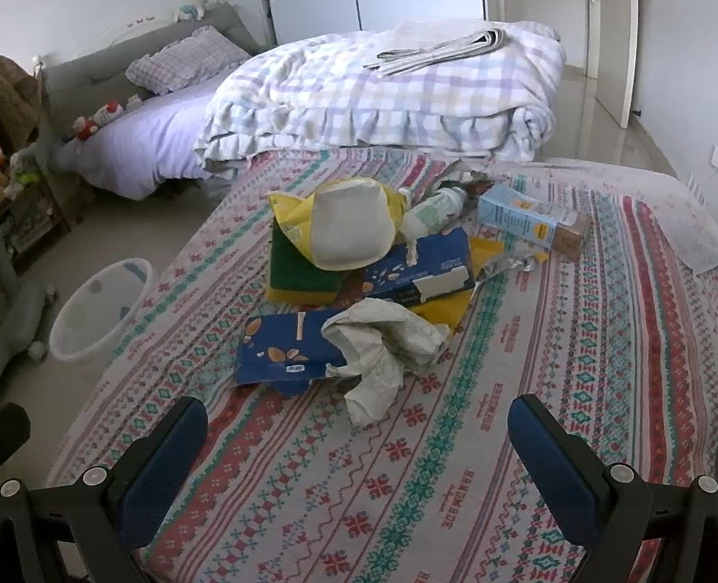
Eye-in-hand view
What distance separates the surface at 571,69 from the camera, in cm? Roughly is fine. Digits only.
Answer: 265
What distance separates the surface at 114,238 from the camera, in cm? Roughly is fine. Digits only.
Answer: 118
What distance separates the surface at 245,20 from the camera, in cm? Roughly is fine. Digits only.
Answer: 210
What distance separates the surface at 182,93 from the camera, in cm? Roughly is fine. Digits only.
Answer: 116
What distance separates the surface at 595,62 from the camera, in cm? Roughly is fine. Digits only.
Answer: 242
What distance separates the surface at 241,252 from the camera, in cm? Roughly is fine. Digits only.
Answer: 41
